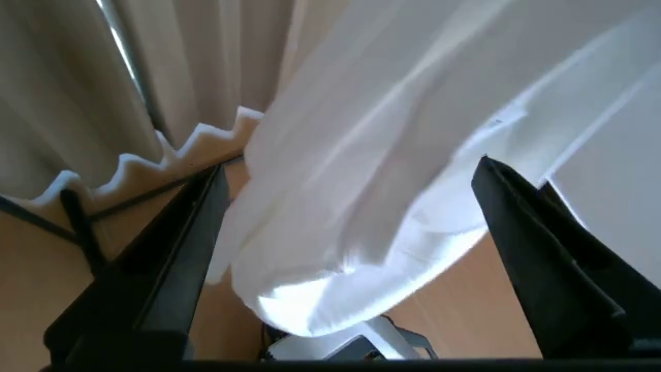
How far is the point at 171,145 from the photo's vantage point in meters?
1.124

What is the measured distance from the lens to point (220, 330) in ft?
3.462

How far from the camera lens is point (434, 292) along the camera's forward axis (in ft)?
4.183

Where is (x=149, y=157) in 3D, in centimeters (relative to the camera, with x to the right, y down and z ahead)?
(-58.9, -9.5, 110.5)

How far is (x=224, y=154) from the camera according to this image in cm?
125.6

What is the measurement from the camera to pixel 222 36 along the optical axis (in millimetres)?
806

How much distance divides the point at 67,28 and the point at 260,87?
606 mm

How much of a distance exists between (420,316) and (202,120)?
105.7 cm

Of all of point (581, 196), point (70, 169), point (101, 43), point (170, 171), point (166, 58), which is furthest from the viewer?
point (581, 196)

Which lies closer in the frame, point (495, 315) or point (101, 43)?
point (101, 43)

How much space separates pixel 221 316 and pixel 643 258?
5.062 ft

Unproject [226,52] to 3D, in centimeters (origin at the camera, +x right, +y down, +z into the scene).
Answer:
(-26.6, -35.2, 88.0)

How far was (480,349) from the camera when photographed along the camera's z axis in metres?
1.233

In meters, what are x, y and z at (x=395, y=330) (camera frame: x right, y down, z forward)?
(0.190, 0.409, 0.959)

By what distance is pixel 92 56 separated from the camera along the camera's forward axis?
2.291 feet

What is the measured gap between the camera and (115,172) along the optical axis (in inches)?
43.80

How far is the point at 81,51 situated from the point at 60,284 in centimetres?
70.7

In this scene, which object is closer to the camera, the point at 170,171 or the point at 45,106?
the point at 45,106

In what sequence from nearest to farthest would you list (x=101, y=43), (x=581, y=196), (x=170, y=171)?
1. (x=101, y=43)
2. (x=170, y=171)
3. (x=581, y=196)

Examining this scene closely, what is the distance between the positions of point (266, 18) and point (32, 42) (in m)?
0.503

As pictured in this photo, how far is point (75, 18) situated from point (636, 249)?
6.087ft

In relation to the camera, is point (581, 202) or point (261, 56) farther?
point (581, 202)

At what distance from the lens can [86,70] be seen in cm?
73.9
